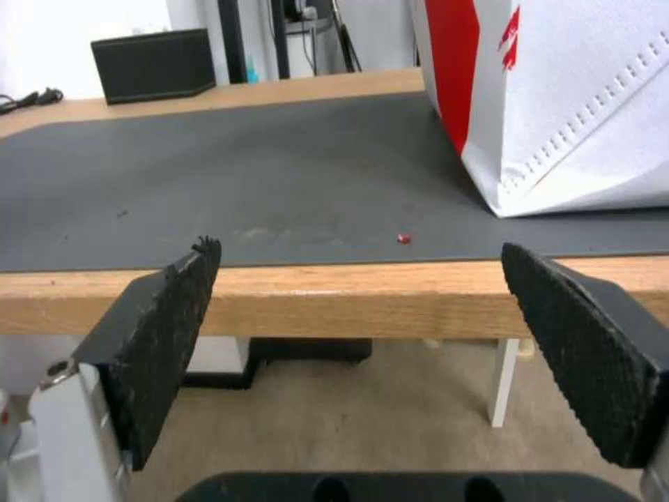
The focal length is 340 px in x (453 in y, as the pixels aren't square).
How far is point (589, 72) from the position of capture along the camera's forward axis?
7.65 inches

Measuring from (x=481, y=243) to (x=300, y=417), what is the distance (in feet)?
3.191

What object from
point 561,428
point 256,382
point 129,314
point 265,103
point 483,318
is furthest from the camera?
point 256,382

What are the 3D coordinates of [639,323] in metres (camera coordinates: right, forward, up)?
(0.070, 0.078, -0.013)

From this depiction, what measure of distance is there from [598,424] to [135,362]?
4.33 inches

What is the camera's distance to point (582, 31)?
189 millimetres

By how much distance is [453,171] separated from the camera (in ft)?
0.960

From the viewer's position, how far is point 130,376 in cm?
7.5

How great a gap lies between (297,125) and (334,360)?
90.2 cm

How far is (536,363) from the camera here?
3.790 ft

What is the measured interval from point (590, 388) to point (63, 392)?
0.118 metres

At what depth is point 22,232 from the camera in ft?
0.893

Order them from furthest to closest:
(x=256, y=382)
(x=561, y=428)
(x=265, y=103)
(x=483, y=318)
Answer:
(x=256, y=382), (x=561, y=428), (x=265, y=103), (x=483, y=318)

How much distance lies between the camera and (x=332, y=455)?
97.1 cm

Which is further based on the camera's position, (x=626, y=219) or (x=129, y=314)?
(x=626, y=219)

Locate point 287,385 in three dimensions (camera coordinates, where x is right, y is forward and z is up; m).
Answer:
(-0.168, 1.166, -0.357)

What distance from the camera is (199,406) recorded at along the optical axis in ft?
3.713

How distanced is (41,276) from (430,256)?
0.254 meters

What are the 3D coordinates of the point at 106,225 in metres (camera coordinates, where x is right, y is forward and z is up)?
(-0.183, 0.269, 0.013)

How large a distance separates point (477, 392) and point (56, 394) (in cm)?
119.0

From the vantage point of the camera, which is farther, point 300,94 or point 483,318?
point 300,94

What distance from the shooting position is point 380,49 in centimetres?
278.0

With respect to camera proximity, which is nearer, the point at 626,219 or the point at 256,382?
the point at 626,219
